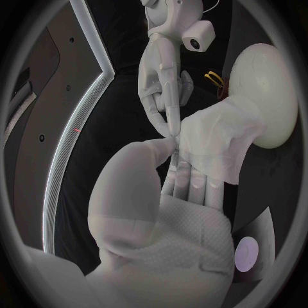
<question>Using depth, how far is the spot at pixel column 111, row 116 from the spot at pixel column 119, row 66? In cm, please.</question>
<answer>77.5 centimetres</answer>
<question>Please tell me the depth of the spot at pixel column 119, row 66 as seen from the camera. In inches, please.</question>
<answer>41.5 inches</answer>
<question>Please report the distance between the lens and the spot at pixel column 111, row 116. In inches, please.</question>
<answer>36.3 inches</answer>
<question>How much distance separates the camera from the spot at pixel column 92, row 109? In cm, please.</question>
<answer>105.1 centimetres</answer>
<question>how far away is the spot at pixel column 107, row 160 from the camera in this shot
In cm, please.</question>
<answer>76.7 centimetres</answer>
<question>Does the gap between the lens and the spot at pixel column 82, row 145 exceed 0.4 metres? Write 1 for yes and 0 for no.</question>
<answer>1</answer>
